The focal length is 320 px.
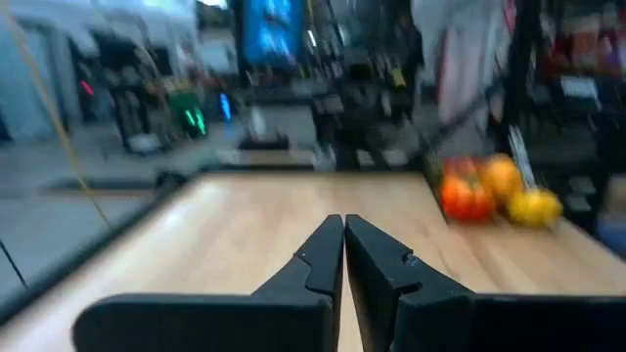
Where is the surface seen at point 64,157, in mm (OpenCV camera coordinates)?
(-3557, -304, 4434)

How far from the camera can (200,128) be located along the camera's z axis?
486.6cm

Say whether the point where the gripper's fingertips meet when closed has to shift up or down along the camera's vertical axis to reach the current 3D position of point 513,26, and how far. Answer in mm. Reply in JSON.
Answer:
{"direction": "up", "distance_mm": 334}

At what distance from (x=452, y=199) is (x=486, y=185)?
6.0 cm

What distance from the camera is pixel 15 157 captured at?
450.6 cm

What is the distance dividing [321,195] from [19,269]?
2.329 meters

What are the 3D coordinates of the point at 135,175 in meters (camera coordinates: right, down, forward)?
(-2.075, -0.045, 3.629)

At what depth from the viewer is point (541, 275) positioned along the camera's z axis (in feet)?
1.271

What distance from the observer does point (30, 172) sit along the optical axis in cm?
385.7

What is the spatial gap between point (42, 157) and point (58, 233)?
293.6cm

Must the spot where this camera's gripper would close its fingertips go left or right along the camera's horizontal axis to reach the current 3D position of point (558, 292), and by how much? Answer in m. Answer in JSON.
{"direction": "right", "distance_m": 0.268}

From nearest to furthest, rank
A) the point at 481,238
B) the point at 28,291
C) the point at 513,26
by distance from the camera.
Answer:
the point at 28,291 < the point at 481,238 < the point at 513,26

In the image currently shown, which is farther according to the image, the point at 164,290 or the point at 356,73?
the point at 356,73

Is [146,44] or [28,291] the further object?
[146,44]

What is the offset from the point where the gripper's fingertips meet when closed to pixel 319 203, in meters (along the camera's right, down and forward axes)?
(-0.003, 0.028, 0.503)

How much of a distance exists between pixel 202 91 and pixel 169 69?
1.789ft

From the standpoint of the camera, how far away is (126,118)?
460.1 centimetres

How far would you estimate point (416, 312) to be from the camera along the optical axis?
54mm

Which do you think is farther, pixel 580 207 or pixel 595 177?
pixel 595 177

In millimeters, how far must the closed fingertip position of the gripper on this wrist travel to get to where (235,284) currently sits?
325

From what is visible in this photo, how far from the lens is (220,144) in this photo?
4.738m

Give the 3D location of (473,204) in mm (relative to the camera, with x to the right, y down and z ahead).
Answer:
(254, 41, 507)

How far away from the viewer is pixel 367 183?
707 mm

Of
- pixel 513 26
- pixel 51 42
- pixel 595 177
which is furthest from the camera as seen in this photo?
pixel 51 42

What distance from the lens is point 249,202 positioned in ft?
2.062

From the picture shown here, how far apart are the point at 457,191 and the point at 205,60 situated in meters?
4.850

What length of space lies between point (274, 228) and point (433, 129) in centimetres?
45.3
